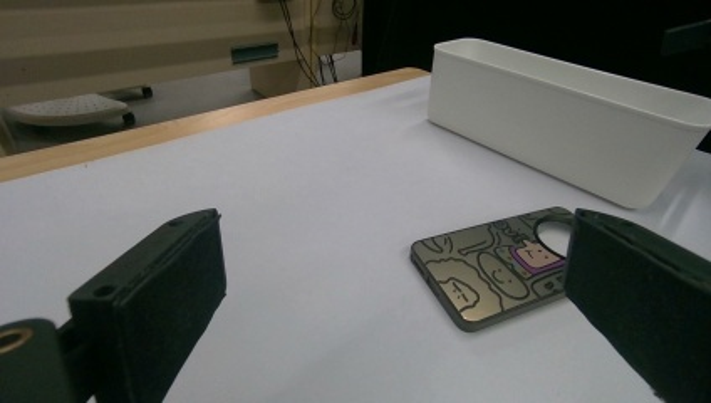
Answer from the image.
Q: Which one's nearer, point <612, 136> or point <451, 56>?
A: point <612, 136>
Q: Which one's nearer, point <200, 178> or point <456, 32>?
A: point <200, 178>
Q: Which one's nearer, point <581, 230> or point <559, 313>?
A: point <581, 230>
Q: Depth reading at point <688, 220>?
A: 341 mm
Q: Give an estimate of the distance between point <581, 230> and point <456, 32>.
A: 1204 mm
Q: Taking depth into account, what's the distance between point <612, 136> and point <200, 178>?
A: 382 mm
